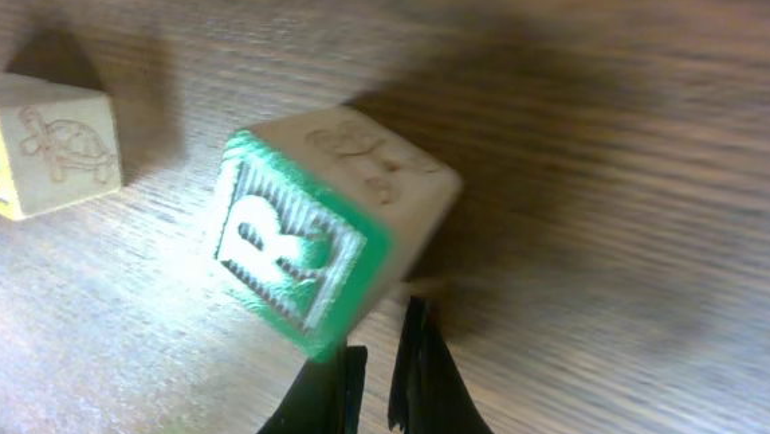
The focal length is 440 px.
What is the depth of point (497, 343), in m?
0.089
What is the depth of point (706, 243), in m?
0.067
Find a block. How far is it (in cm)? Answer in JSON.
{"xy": [334, 196], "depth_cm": 6.3}
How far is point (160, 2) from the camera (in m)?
0.105
